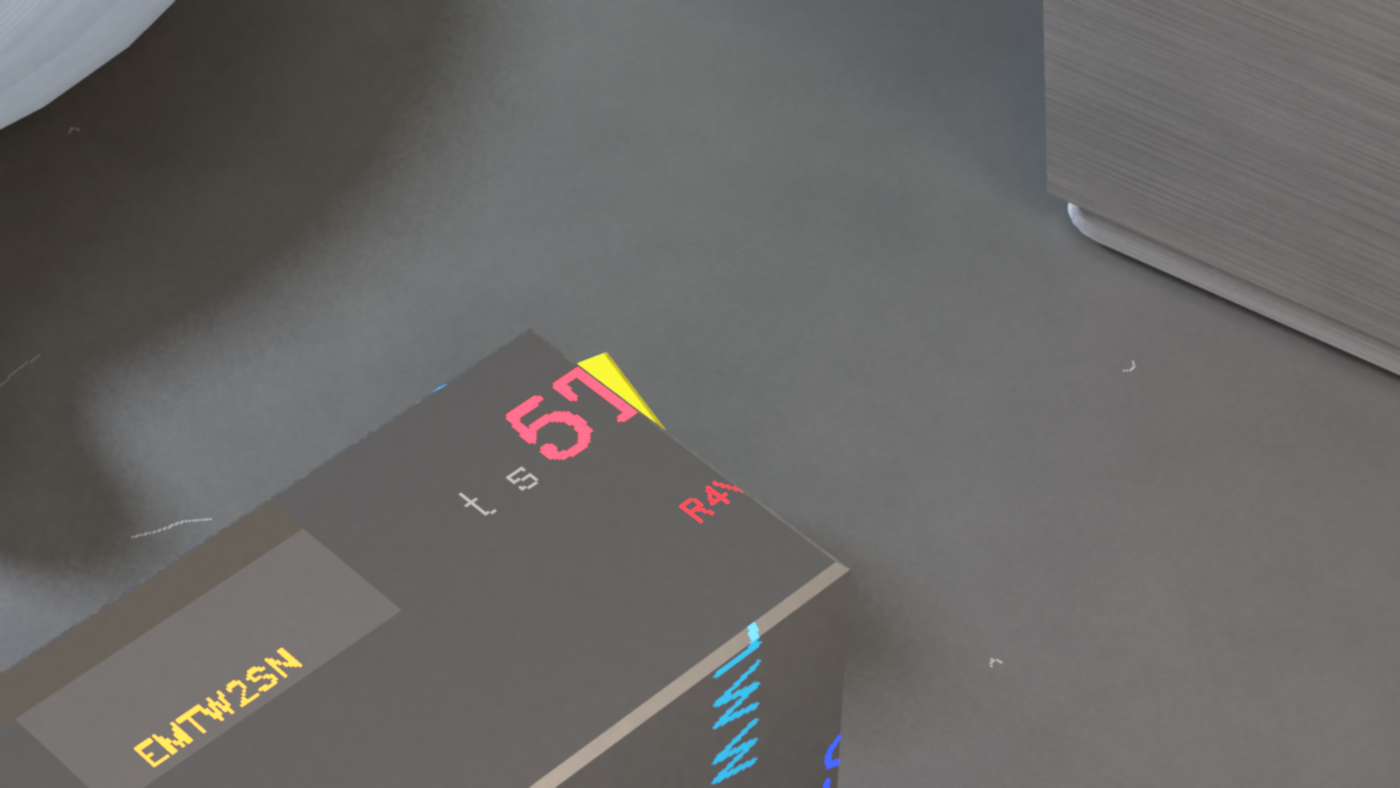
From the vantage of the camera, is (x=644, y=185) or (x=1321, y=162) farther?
(x=644, y=185)

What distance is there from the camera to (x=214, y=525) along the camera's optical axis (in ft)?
1.707

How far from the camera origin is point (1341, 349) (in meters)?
0.545

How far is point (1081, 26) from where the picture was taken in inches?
20.60

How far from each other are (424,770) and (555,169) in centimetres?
32.1

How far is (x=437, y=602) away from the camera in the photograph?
0.887ft

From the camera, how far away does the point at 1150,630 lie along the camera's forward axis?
1.668 ft

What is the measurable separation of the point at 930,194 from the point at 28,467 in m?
0.146

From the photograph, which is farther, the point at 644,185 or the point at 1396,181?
the point at 644,185

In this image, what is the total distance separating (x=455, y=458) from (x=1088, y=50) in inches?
10.34

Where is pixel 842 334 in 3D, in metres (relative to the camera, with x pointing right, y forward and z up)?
(0.021, 0.549, 0.009)

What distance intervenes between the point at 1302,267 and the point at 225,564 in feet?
0.960

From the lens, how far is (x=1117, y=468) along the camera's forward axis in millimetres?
530

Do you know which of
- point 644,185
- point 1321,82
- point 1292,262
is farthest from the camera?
point 644,185

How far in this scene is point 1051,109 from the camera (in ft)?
1.780

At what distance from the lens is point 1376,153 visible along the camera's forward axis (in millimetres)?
506

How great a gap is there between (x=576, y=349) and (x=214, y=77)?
0.086 m

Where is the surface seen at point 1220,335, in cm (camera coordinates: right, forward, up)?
(7.8, 55.0, 0.9)

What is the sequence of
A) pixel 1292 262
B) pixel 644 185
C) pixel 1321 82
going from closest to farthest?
pixel 1321 82 → pixel 1292 262 → pixel 644 185

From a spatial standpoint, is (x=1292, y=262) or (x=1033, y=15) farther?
(x=1033, y=15)

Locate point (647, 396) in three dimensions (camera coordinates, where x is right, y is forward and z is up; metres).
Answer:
(-0.008, 0.539, 0.000)

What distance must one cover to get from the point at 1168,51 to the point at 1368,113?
0.103 ft

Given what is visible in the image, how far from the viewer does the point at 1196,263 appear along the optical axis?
55.2cm
